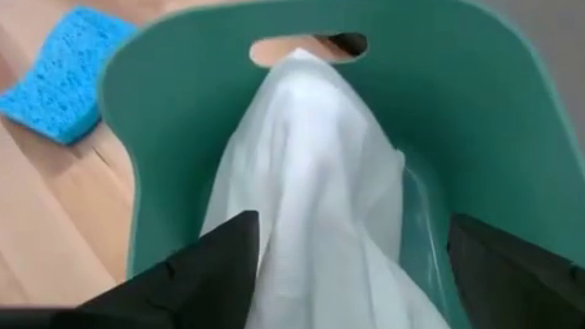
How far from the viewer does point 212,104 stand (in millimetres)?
217

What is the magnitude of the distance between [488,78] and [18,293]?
0.295m

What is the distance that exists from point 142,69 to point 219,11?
4.2cm

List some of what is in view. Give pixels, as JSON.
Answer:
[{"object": "white cloth", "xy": [323, 244]}]

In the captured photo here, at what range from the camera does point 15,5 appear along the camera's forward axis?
0.362 metres

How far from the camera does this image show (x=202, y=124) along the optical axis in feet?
0.732

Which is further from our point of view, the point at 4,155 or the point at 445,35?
the point at 4,155

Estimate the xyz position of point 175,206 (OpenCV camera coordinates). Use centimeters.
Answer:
(-6.2, 2.2, 22.2)

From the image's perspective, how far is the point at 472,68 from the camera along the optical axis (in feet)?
0.620

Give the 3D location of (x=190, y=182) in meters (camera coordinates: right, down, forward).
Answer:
(-0.058, 0.010, 0.238)

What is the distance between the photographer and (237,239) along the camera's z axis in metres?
0.088

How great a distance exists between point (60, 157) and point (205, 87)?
0.505 ft

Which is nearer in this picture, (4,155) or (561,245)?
(561,245)

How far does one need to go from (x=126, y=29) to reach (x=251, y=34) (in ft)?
0.571

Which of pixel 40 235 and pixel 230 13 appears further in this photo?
pixel 40 235

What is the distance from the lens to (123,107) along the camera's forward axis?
182 mm

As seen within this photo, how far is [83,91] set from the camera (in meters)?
0.297

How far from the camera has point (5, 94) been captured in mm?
299
